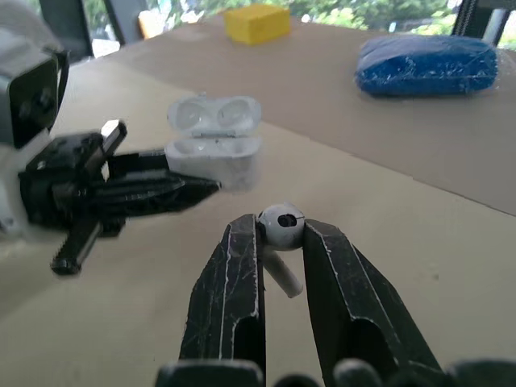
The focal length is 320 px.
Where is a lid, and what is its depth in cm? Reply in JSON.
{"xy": [197, 116], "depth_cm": 17.8}
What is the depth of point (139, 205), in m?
0.175
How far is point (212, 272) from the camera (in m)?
0.069
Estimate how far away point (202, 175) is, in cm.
17.6
